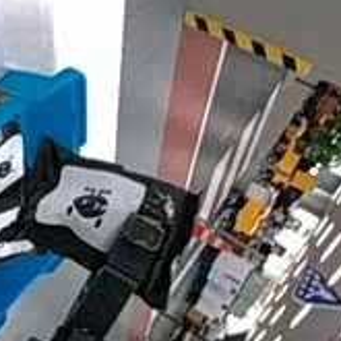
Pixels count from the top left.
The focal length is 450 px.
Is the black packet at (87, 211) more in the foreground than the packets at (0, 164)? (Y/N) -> Y.
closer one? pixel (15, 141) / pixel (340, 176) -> pixel (15, 141)
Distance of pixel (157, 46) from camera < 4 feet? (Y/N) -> N.
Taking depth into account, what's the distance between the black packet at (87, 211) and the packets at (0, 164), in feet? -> 0.5
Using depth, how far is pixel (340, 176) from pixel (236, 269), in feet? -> 12.9
